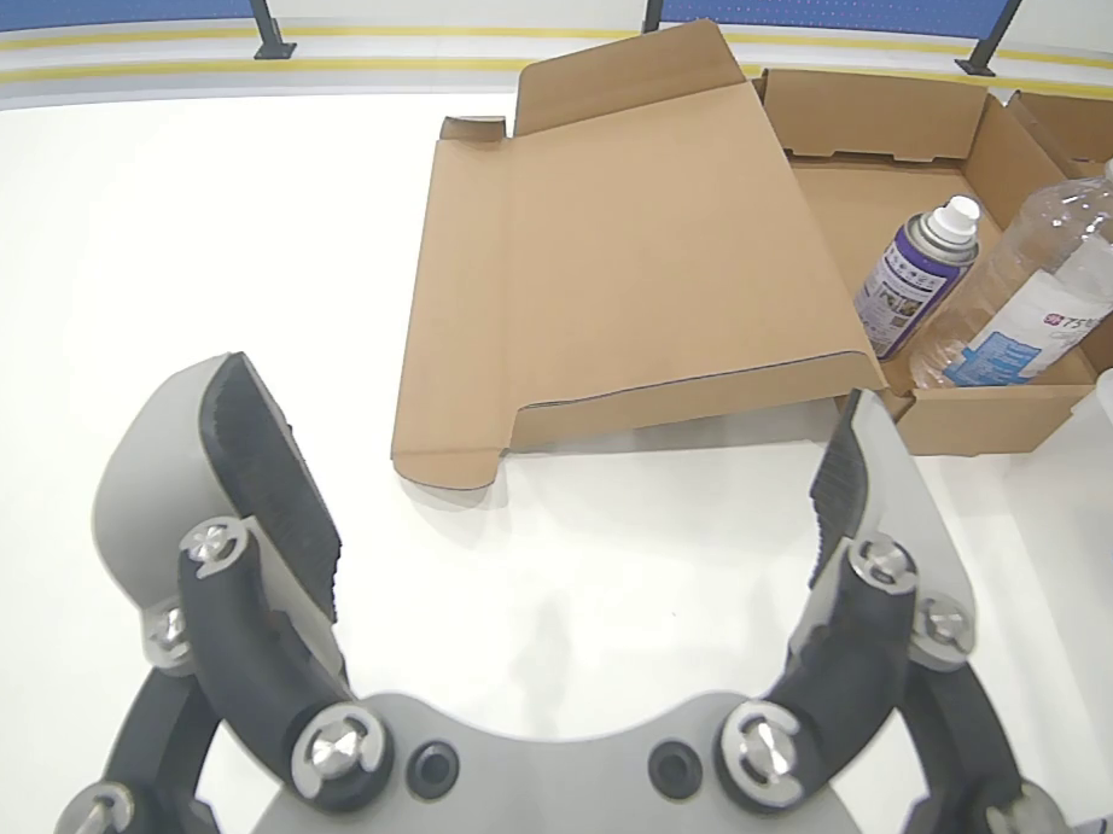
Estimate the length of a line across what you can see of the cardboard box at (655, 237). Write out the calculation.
Physical size ≈ 26.6 cm
Edge pixels: (413, 298), (801, 201)
Apparent size = √((801 − 413)² + (298 − 201)²) = 400 px
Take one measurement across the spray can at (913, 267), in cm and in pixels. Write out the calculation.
Physical size ≈ 4.3 cm
Edge pixels: (889, 246), (946, 295)
Apparent size = √((946 − 889)² + (295 − 246)²) = 75 px
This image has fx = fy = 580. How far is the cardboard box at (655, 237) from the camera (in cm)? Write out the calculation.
Distance from the camera = focal length × physical size ÷ apparent size = 580 × 26.6 ÷ 400 = 38.6 cm
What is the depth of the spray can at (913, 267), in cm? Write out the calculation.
Distance from the camera = focal length × physical size ÷ apparent size = 580 × 4.3 ÷ 75 = 33.3 cm
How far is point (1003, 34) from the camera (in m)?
2.197
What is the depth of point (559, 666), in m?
0.271
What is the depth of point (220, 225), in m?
0.437
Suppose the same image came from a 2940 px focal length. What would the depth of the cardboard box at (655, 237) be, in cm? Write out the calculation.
Distance from the camera = focal length × physical size ÷ apparent size = 2940 × 26.6 ÷ 400 = 195.5 cm
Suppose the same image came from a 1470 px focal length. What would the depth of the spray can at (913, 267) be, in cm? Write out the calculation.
Distance from the camera = focal length × physical size ÷ apparent size = 1470 × 4.3 ÷ 75 = 84.3 cm
